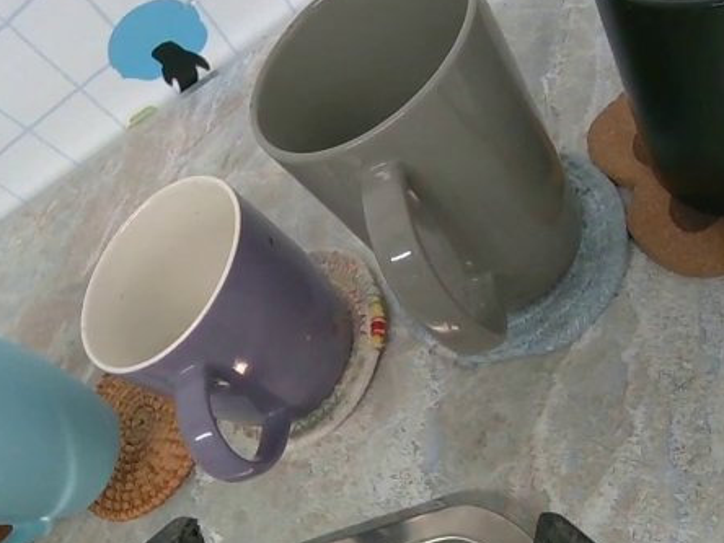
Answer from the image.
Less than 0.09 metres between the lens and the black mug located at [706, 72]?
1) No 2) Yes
1
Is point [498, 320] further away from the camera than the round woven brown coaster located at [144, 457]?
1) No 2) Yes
1
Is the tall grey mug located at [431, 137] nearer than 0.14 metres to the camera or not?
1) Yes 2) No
2
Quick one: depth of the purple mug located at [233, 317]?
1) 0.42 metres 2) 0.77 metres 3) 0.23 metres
3
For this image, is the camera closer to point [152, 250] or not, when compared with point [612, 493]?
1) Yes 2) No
2
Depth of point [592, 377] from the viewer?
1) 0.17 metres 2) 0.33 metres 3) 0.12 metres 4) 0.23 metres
4
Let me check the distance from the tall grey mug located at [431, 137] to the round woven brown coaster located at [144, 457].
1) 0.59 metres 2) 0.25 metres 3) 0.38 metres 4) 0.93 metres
2
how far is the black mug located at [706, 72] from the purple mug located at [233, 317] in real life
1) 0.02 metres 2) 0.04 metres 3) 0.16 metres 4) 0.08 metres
3
